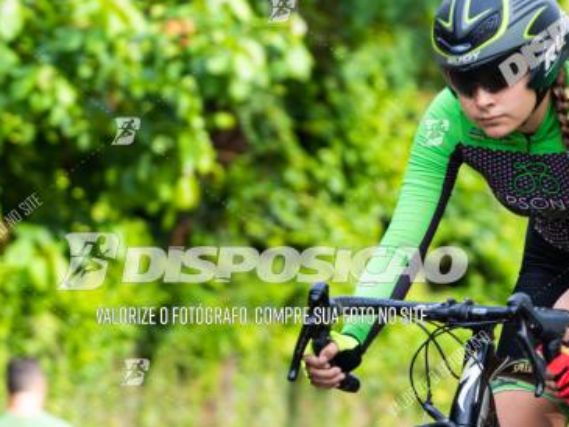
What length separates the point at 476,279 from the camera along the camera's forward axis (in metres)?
24.5

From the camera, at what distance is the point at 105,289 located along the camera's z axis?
840 inches

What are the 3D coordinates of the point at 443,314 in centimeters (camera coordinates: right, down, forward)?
(39, 24, 954)

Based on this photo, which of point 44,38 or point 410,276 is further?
point 44,38

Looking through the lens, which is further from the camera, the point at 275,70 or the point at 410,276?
the point at 275,70

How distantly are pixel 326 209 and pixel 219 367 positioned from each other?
230cm

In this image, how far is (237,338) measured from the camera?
22.0 m

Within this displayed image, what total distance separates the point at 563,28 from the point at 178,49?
34.7 feet

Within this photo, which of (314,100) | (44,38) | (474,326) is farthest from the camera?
(314,100)

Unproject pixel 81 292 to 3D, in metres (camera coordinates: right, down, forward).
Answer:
(-1.08, 0.42, 21.01)

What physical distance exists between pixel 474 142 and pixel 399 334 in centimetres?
1225

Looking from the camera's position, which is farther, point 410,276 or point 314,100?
point 314,100

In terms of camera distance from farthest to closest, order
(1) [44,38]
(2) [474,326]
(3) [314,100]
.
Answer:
(3) [314,100], (1) [44,38], (2) [474,326]

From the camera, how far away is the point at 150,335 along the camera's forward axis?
21.6 meters

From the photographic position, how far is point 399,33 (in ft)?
72.7

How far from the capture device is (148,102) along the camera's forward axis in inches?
822

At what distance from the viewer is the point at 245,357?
2214 cm

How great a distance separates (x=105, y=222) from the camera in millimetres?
21815

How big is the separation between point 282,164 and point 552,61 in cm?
1428

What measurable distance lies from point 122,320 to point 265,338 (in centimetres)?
130

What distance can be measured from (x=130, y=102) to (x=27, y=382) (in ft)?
13.2

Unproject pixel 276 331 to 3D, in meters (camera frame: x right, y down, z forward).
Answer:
(-0.04, 0.67, 22.41)

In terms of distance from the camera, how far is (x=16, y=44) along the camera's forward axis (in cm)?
2058
